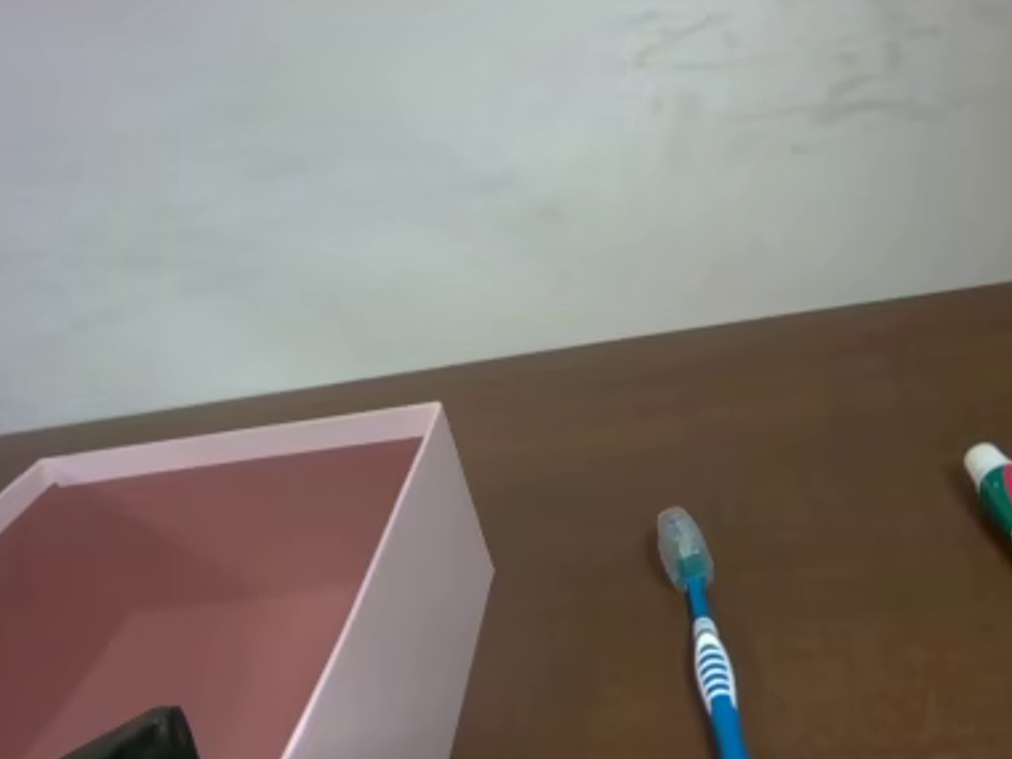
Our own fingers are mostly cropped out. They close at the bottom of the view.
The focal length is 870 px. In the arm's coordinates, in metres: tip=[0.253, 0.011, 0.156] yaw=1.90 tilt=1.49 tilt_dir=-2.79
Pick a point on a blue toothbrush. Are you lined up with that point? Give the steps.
Blue toothbrush: pixel (688, 563)
Where the gripper would land, going straight down: below the picture
Offset right in the picture ≈ 0.004 m
Offset up in the picture ≈ 0.227 m
Picture right, in the arm's axes = (cos(yaw), sin(yaw)) = (cos(1.90), sin(1.90)) = (-0.323, 0.946)
Picture up, in the arm's axes = (-sin(yaw), cos(yaw)) = (-0.946, -0.323)
Move = offset right × picture right + offset up × picture up = 0.004 × (-0.323, 0.946) + 0.227 × (-0.946, -0.323) = (-0.216, -0.070) m
Target = tip + move = (0.253, 0.011) + (-0.216, -0.070) = (0.037, -0.059) m
Length of the move = √((-0.216)² + (-0.070)²) = 0.227 m
Lined up (within 0.02 m)? 0.227 ≥ 0.02, so no
